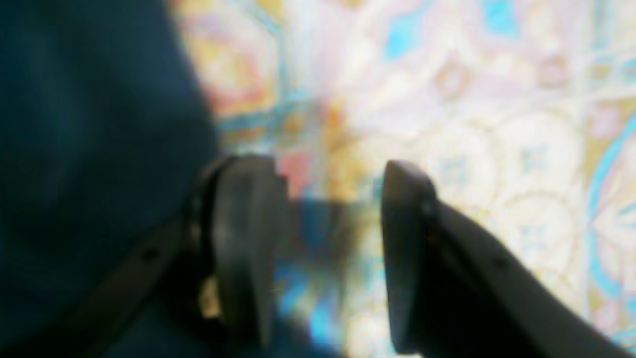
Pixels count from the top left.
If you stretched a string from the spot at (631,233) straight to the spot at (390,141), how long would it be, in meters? 0.10
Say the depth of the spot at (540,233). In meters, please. 0.16
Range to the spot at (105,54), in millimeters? 126
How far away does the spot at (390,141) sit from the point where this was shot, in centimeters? 15
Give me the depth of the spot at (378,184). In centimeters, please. 15
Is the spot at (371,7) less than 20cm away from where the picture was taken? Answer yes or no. yes
